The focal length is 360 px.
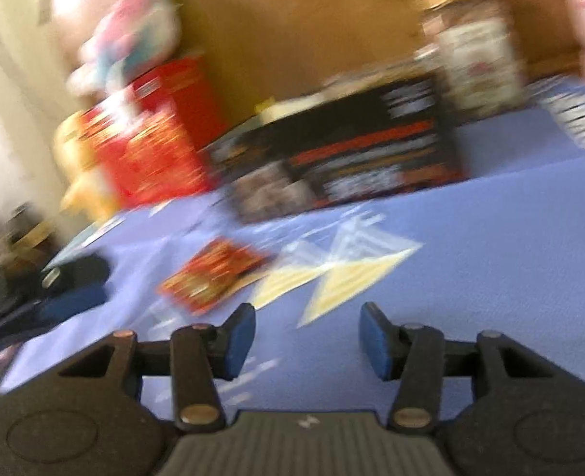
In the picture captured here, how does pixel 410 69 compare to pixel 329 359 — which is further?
pixel 410 69

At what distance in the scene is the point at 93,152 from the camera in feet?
1.831

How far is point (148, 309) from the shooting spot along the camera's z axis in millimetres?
276

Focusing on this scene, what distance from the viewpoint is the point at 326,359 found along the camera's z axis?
0.164 m

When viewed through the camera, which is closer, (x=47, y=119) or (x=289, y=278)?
(x=289, y=278)

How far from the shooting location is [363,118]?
0.235 metres

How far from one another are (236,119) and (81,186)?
0.325m

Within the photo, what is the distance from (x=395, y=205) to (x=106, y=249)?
16.05 inches

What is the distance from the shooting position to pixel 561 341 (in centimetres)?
11.0

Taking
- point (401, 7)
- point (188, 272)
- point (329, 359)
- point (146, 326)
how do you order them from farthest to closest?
1. point (401, 7)
2. point (188, 272)
3. point (146, 326)
4. point (329, 359)

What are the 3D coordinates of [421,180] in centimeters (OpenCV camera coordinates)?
(9.2, -4.1, 24.4)

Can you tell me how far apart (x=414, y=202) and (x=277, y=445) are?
0.699 feet

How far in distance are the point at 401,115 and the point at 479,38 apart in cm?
18.2

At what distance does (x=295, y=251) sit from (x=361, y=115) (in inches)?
4.18

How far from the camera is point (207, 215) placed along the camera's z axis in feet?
1.303

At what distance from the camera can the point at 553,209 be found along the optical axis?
0.543ft

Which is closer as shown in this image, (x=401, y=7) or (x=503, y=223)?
(x=503, y=223)

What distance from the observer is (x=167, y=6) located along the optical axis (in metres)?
0.437

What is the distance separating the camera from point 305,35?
17.68 inches

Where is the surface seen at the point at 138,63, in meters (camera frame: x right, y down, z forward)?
(-0.217, -0.239, 0.425)

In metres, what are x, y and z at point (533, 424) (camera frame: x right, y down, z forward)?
(0.041, 0.033, 0.046)

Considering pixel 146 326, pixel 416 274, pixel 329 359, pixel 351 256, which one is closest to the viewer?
pixel 329 359

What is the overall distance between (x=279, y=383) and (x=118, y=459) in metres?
0.126
